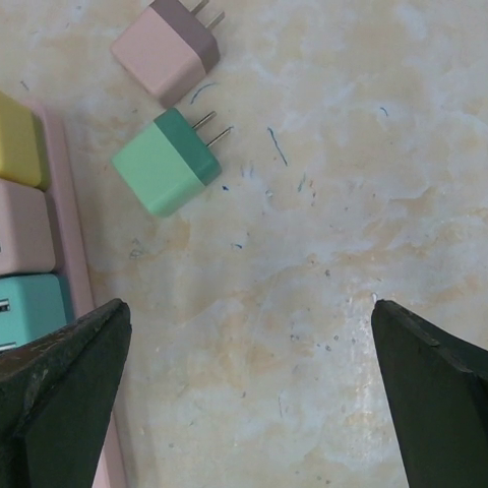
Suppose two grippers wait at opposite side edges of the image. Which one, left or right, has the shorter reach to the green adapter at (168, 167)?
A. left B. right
A.
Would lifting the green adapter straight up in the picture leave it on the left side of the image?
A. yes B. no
A.
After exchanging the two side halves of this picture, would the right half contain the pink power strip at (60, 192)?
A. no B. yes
B.
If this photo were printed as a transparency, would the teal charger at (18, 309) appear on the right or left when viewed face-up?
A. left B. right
A.
